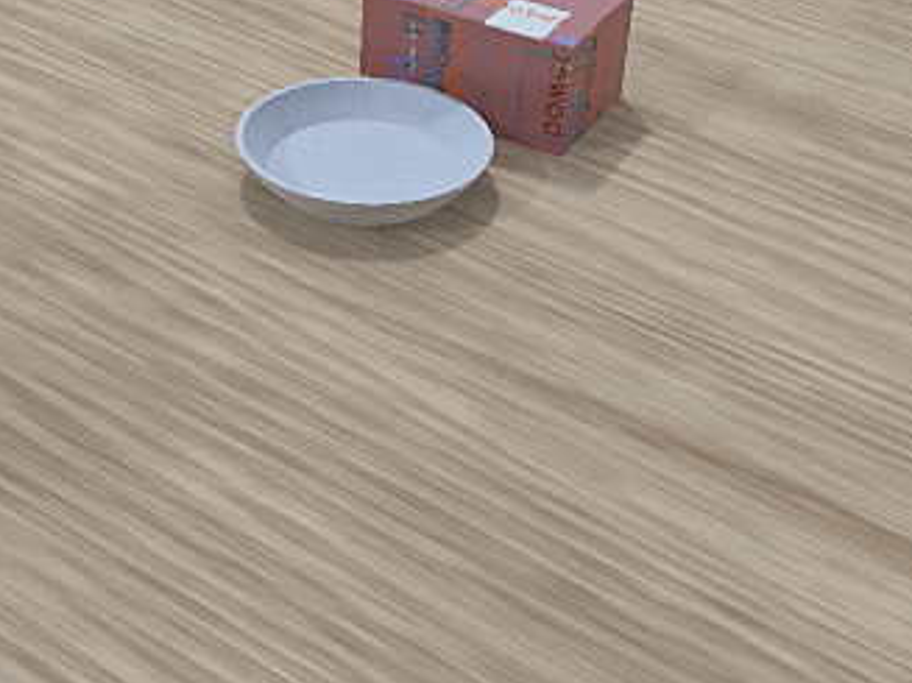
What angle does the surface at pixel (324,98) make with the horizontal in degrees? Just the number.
54
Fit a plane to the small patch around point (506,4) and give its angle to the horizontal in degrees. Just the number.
0
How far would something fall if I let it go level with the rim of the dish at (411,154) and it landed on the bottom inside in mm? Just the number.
9
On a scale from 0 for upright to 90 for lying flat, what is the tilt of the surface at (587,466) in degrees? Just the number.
90
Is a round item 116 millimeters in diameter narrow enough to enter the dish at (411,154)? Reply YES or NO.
NO
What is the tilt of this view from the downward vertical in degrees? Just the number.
54
